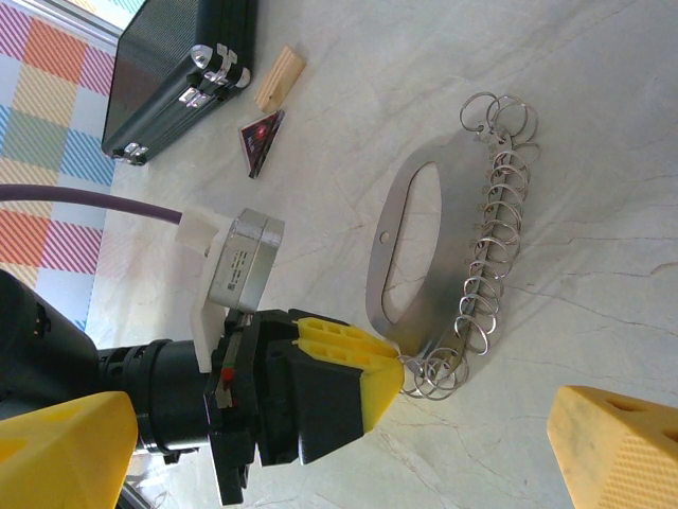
Comparing the tan wedge near [279, 74] with the black ribbed case near [180, 64], the fingertips are nearer to the tan wedge.
The dark-red triangular trinket near [260, 141] lies to the gripper's left.
The approach depth from the fingertips to the dark-red triangular trinket near [260, 141] is about 34 centimeters.
